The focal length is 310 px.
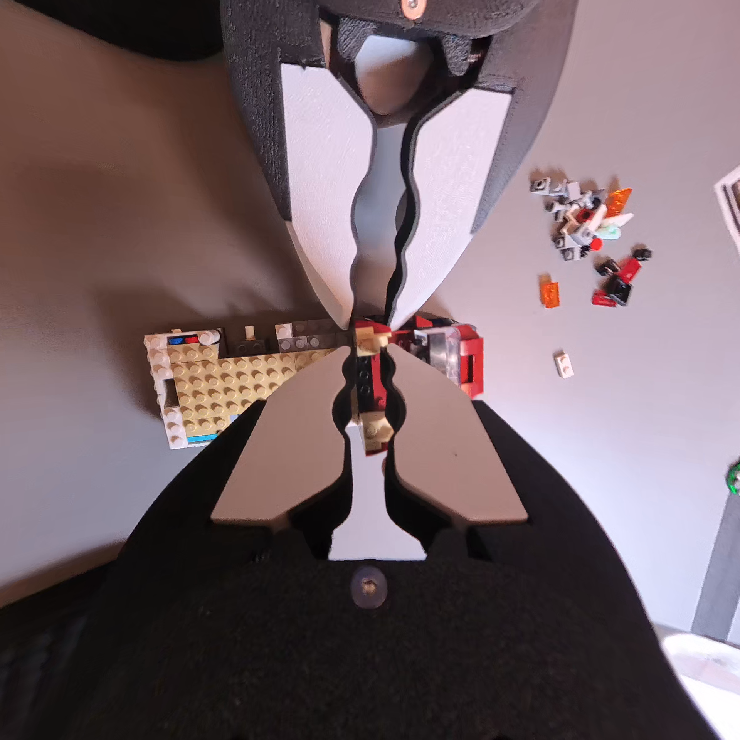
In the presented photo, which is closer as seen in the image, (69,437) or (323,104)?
(323,104)

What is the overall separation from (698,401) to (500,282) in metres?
0.20

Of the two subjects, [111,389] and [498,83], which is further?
[111,389]

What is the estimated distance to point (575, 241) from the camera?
0.635 feet

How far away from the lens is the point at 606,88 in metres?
0.18

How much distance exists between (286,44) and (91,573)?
290 mm

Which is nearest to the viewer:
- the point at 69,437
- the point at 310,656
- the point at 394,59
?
the point at 310,656

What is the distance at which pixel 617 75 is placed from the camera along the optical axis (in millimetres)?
184

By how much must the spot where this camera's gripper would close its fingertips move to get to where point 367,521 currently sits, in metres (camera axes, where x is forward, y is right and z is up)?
(0.080, -0.002, -0.118)

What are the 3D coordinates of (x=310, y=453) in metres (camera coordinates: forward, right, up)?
(0.078, -0.015, -0.021)

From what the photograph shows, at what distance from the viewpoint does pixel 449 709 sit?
0.126ft

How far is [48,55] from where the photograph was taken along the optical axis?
147 mm

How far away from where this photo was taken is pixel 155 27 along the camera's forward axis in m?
0.14

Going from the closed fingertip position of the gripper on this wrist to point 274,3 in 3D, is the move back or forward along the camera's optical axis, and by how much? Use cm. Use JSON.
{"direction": "back", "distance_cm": 6.7}

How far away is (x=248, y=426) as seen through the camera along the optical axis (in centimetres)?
8.6

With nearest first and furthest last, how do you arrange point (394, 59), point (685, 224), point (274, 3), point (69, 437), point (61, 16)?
point (274, 3)
point (394, 59)
point (61, 16)
point (69, 437)
point (685, 224)

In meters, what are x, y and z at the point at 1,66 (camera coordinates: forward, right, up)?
(0.146, -0.173, 0.143)

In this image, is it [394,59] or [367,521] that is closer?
[394,59]

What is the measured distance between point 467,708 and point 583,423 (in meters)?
0.24

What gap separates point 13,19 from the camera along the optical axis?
14.3cm

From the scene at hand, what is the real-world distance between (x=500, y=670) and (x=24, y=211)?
25.7 centimetres

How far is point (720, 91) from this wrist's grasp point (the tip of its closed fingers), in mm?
280

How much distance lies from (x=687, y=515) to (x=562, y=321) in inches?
8.52

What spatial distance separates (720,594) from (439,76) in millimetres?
474

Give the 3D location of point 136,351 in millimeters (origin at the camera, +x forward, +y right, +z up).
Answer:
(180, -135, 11)

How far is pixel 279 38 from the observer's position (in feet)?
0.27

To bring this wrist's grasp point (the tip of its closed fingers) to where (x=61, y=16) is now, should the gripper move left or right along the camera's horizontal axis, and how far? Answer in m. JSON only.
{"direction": "left", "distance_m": 0.140}
